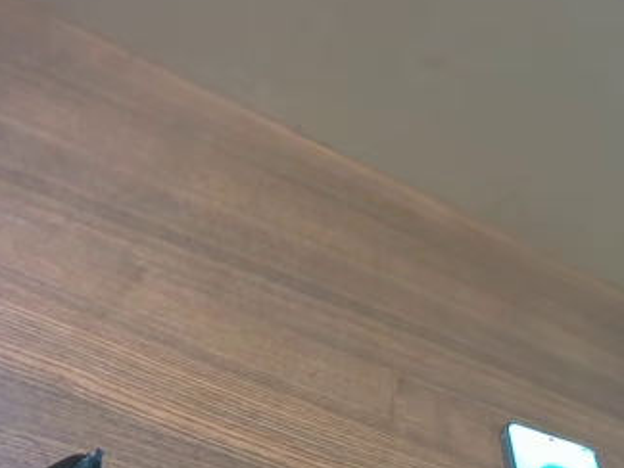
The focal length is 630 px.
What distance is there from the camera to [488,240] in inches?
23.60

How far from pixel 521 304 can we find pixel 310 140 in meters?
0.254

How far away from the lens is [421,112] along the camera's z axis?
58.8 cm

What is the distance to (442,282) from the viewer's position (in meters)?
0.499

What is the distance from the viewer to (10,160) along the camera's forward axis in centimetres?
41.3

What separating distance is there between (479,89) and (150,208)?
317 millimetres

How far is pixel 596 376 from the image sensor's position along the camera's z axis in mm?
473

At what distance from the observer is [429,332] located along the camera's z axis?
0.434 metres

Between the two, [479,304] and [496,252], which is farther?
[496,252]

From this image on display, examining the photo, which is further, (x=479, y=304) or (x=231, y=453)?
(x=479, y=304)

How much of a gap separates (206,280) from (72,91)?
0.708ft

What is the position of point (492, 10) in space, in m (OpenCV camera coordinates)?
(0.158, -0.195, 0.535)

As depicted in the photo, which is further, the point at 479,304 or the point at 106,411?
the point at 479,304

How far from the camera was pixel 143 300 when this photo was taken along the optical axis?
0.356 meters

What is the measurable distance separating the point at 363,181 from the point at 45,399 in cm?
36.9

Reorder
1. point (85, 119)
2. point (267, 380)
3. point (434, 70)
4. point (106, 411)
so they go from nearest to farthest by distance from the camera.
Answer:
point (106, 411), point (267, 380), point (85, 119), point (434, 70)

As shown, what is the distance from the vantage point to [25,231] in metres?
0.366

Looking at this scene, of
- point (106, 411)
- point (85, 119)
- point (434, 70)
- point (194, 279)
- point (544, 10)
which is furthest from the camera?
point (434, 70)

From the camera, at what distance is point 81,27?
60.6 centimetres

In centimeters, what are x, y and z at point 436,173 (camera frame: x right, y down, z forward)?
(12.5, -6.0, 61.4)

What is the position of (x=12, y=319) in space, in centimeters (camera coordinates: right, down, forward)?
(-13.8, 4.1, 31.3)

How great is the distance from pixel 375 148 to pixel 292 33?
129 mm

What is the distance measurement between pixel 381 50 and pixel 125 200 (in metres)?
0.273
